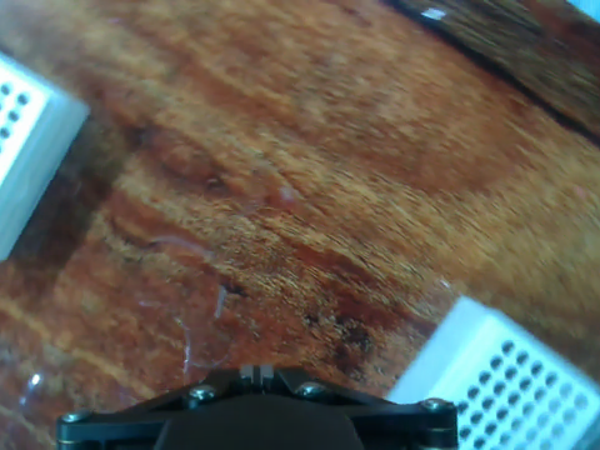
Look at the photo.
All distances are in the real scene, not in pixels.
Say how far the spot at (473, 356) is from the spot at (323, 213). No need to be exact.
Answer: 0.12 m.
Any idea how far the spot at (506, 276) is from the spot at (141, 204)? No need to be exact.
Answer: 0.24 m.
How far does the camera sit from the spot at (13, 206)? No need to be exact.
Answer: 0.33 m.
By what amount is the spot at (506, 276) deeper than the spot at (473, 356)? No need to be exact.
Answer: 0.05 m.
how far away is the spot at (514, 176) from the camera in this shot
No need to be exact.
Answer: 0.38 m.
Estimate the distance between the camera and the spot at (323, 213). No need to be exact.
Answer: 0.37 m.
